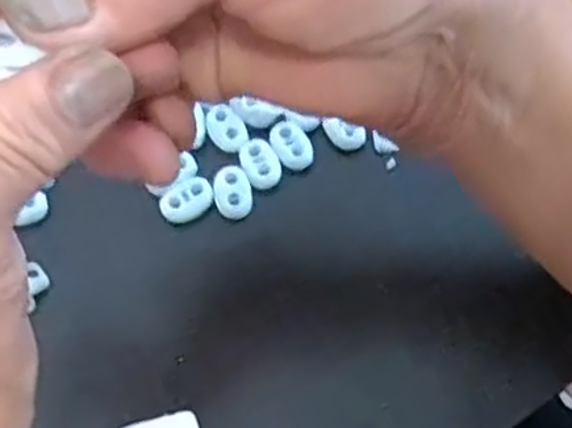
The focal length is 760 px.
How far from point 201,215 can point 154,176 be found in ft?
0.35

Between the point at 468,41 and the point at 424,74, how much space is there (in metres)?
0.01

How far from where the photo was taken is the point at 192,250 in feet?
1.02

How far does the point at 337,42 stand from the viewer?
0.648ft

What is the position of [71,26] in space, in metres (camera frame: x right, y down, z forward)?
(-0.049, -0.042, 0.182)

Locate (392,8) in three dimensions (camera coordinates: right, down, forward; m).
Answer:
(0.027, -0.051, 0.192)

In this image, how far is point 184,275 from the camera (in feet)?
1.01

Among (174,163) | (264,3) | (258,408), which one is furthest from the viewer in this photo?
(258,408)

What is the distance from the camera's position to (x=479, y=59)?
0.21m

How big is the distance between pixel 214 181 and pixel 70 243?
63 millimetres

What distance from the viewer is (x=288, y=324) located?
11.80 inches

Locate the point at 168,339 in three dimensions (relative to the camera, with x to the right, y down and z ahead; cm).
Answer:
(-4.6, 5.0, 29.9)

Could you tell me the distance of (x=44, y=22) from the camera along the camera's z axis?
7.11 inches

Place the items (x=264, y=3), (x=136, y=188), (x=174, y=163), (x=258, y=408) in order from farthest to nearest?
(x=136, y=188) → (x=258, y=408) → (x=174, y=163) → (x=264, y=3)

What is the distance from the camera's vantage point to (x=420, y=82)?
20.9 centimetres

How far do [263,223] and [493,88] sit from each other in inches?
5.05

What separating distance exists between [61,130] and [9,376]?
0.191ft

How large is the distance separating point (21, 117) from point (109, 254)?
0.14 meters

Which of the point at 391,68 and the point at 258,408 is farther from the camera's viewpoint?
the point at 258,408

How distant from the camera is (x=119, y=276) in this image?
307 millimetres

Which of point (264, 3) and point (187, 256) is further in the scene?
point (187, 256)

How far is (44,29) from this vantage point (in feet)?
0.59
